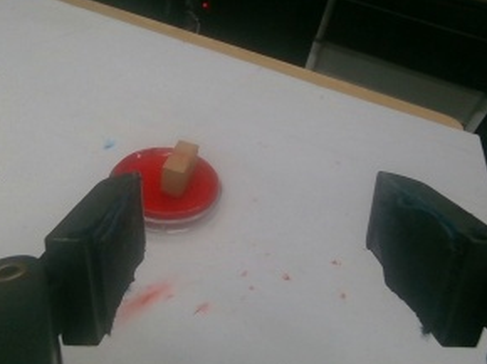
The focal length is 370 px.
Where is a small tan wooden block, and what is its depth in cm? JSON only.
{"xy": [180, 165], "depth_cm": 24.4}
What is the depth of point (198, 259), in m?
0.231
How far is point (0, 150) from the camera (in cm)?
27.8
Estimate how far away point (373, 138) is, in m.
0.393
